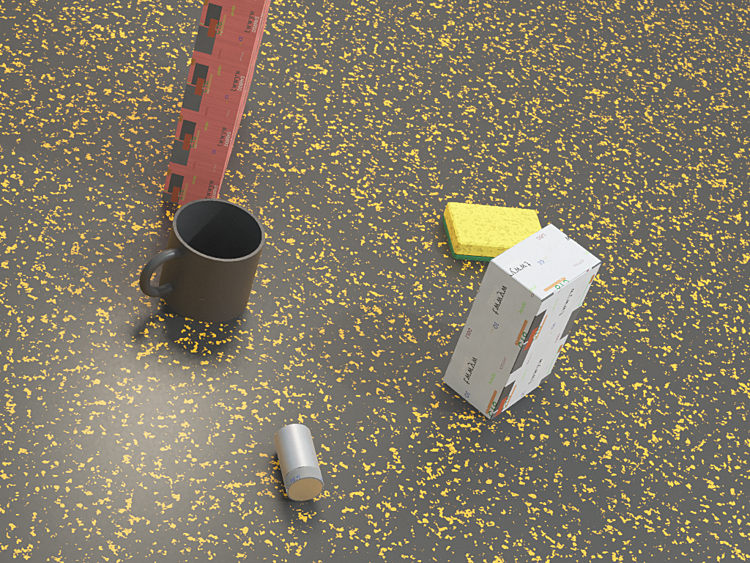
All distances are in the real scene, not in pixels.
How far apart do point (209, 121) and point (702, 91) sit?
2.490 ft

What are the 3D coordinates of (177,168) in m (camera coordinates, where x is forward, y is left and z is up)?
(1.654, 0.197, 0.113)

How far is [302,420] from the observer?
1508 millimetres

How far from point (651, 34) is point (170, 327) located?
2.983ft

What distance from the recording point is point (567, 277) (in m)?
1.498

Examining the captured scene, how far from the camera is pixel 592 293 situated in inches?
68.80

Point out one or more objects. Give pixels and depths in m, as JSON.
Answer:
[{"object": "mug", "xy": [203, 276], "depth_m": 1.531}, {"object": "battery", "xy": [298, 462], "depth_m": 1.426}]

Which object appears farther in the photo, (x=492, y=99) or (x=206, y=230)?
(x=492, y=99)

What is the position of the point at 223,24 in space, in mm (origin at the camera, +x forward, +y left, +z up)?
(1539, 141, 239)

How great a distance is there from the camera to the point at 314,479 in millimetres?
1420

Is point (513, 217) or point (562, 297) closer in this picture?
point (562, 297)

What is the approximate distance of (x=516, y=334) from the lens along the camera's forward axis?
150.3 centimetres

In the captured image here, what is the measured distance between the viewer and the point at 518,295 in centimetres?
148.4

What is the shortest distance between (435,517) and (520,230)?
0.406 meters

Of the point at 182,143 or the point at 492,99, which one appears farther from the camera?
the point at 492,99

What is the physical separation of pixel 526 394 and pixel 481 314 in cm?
12.3

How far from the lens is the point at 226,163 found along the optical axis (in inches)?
67.33

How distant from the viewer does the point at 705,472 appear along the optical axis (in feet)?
5.220
